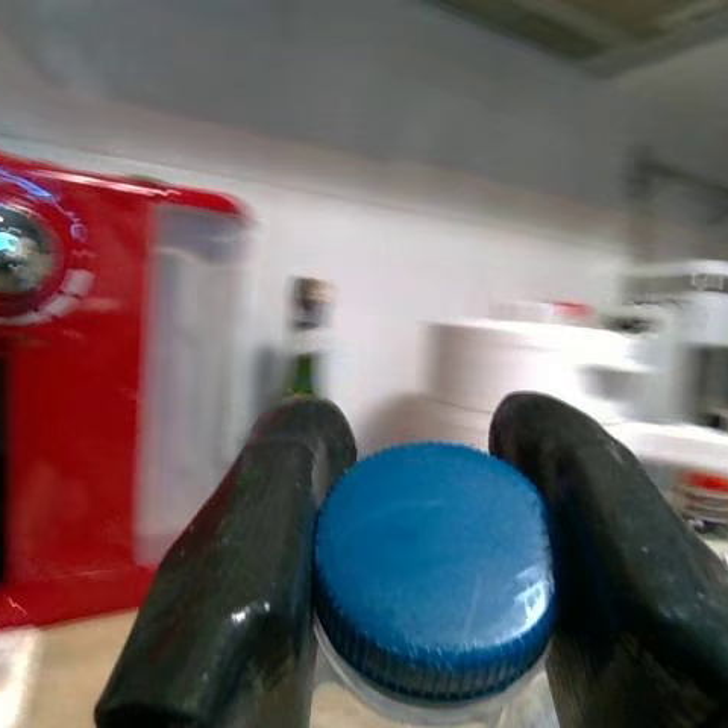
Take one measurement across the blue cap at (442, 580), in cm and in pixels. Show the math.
Physical size ≈ 2.6 cm
Endpoints: (316, 596), (553, 568)
Size in pixels = √((553 - 316)² + (596 - 568)²) = 239 px
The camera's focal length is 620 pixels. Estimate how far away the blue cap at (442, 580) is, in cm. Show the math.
Depth = focal length × physical size / size in pixels = 620 × 2.6 / 239 = 6.7 cm
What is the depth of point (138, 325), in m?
0.362
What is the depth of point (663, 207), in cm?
94.8
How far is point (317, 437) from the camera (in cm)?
8.2
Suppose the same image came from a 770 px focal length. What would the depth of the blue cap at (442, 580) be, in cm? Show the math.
Depth = focal length × physical size / size in pixels = 770 × 2.6 / 239 = 8.4 cm
